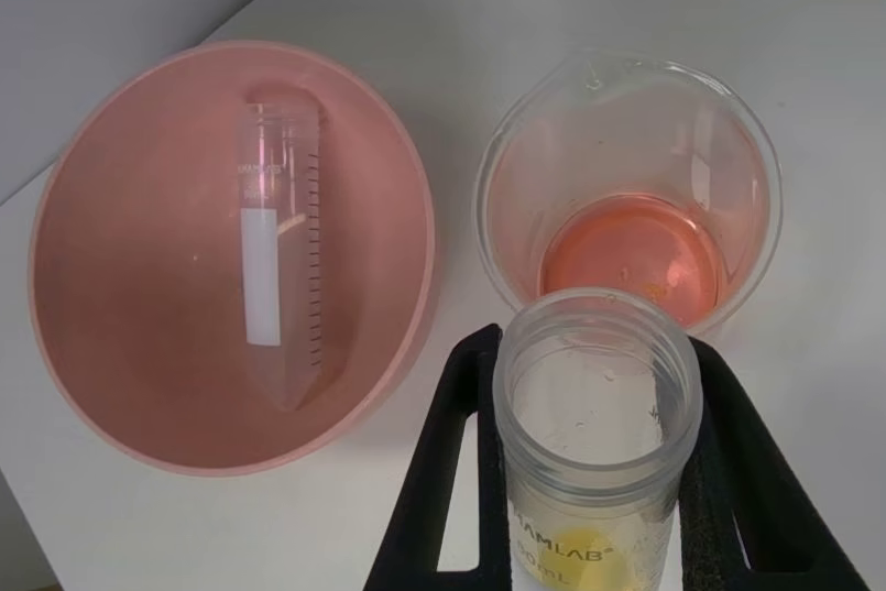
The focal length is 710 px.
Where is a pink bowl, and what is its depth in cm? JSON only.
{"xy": [134, 250], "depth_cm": 28.0}
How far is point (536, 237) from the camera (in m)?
0.27
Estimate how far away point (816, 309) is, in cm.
27.8
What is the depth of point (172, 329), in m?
0.29
